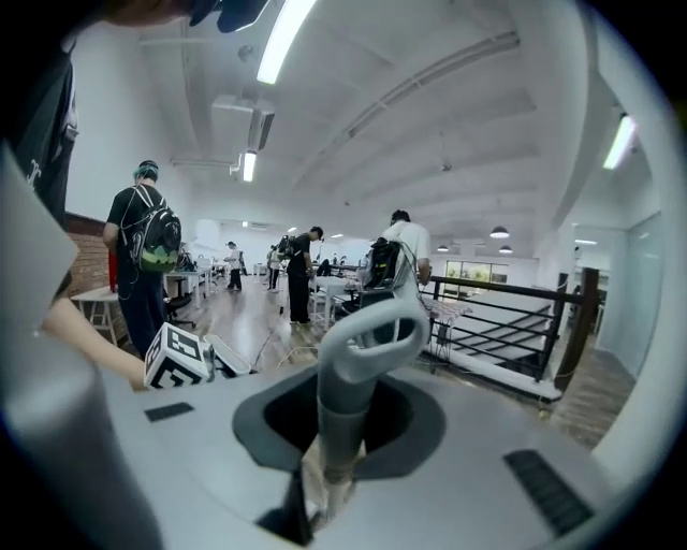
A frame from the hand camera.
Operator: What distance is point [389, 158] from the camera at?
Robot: Roughly 122.6 inches.
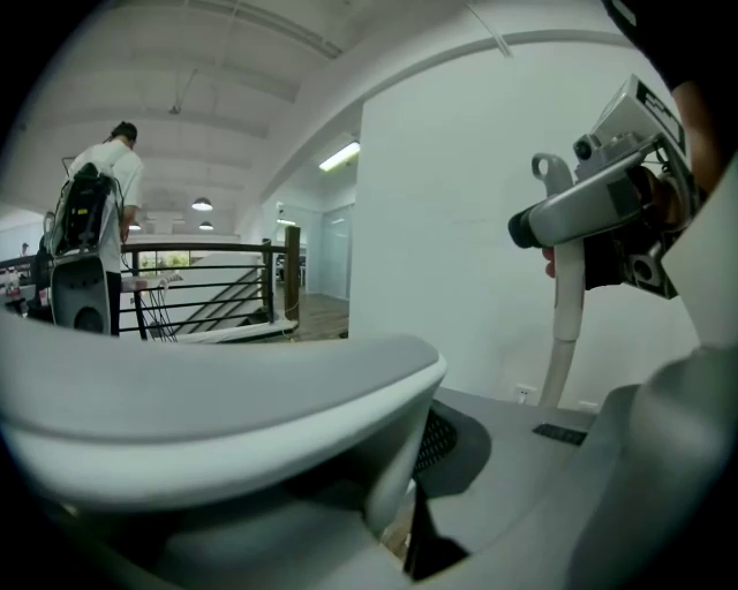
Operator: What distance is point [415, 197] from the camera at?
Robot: Roughly 30.5 inches.
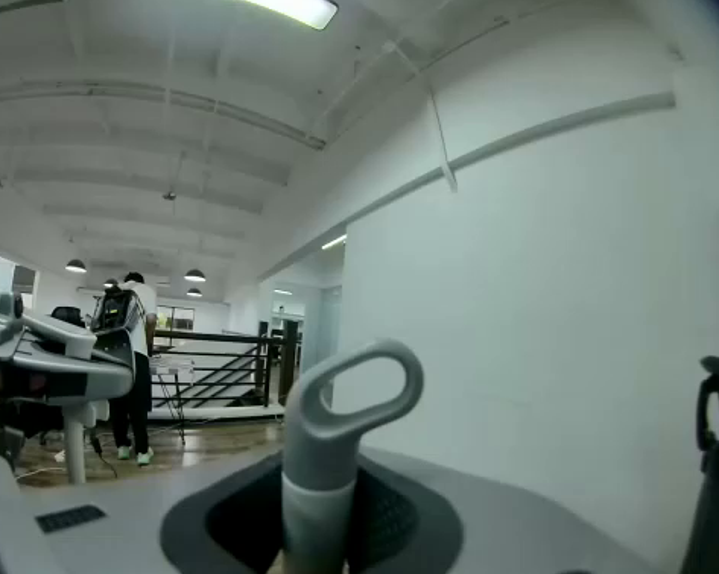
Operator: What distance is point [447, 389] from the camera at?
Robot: Roughly 42.7 inches.
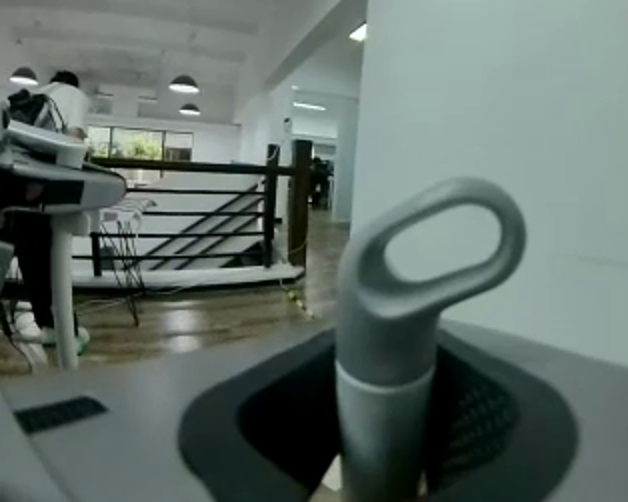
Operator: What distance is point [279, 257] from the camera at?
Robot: Roughly 127.0 inches.
